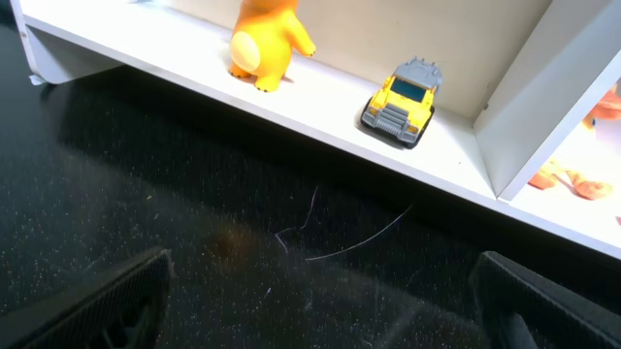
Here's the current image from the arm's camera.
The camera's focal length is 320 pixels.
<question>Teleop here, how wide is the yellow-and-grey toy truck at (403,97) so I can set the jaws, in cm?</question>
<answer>Close to 5.4 cm.</answer>
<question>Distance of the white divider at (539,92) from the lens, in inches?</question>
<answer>Its depth is about 11.4 in.</answer>
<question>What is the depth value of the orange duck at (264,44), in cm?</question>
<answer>Depth: 30.5 cm.</answer>
